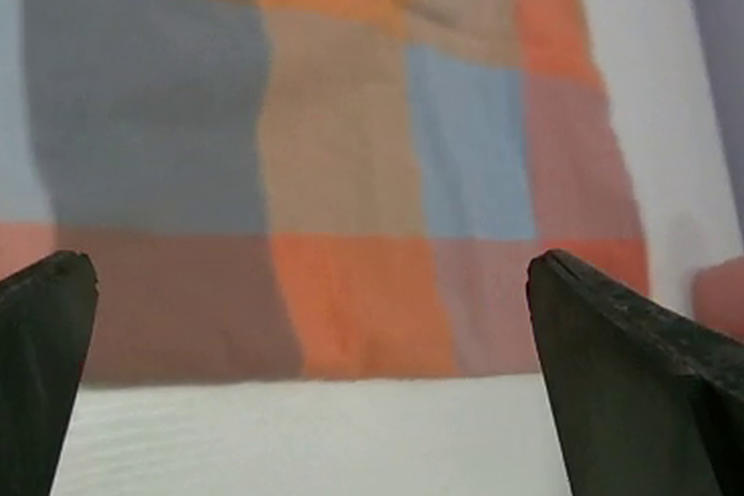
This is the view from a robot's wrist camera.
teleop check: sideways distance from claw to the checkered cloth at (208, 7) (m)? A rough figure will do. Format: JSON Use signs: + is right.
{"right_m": -0.05}
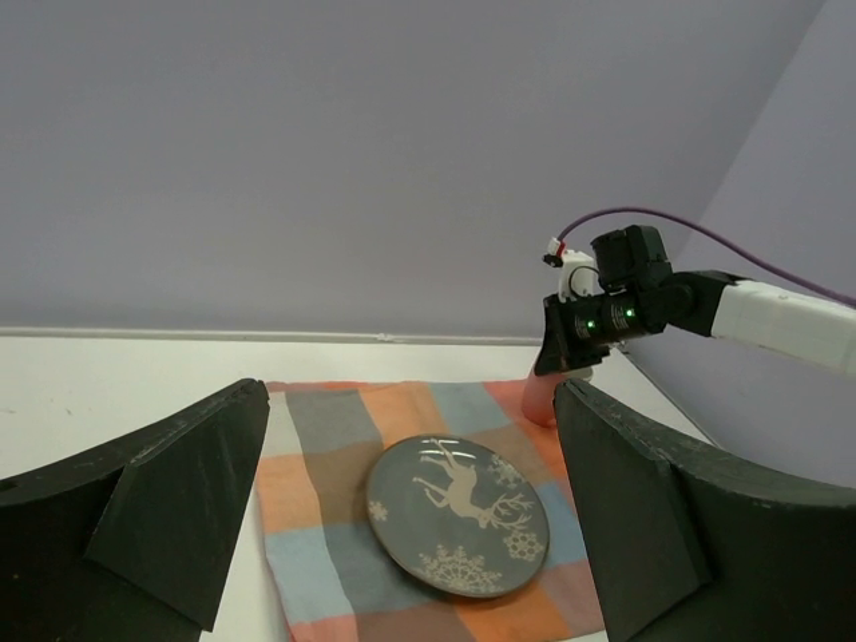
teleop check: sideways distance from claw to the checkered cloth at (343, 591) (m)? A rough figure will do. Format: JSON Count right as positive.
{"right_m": -0.07}
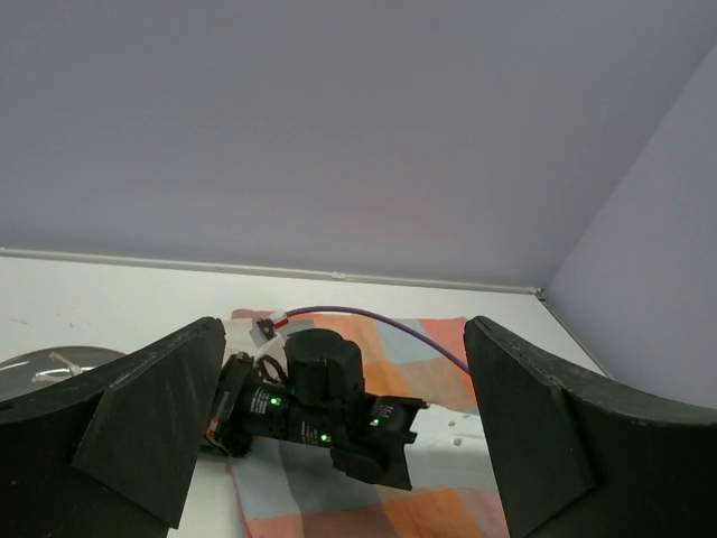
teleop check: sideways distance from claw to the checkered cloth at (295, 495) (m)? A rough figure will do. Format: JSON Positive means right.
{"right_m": -0.07}
